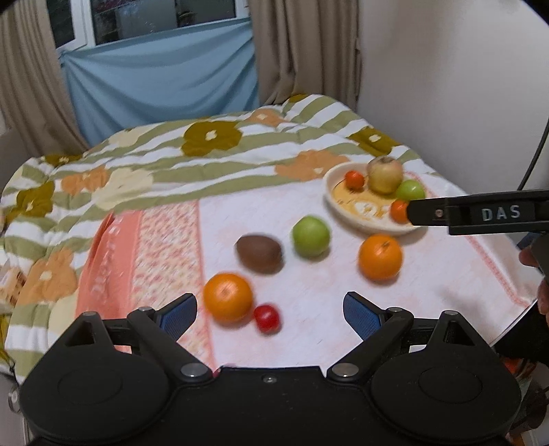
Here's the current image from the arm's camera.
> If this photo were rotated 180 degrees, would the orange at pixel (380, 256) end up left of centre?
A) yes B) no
A
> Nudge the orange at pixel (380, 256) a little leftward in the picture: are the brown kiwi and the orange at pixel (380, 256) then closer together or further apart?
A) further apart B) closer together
B
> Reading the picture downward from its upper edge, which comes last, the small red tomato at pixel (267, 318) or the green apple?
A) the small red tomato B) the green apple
A
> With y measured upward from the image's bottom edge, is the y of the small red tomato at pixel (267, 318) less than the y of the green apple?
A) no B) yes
B
